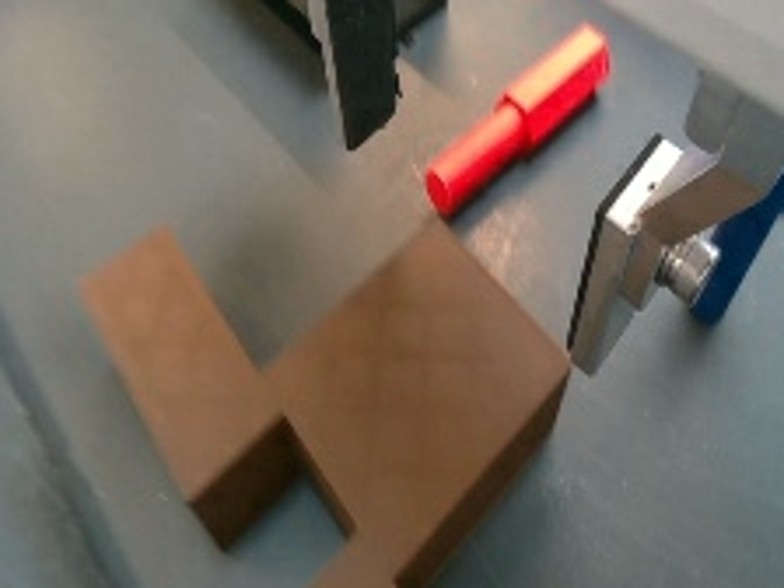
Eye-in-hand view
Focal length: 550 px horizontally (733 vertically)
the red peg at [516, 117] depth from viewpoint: 0.229 m
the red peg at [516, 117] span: 0.100 m
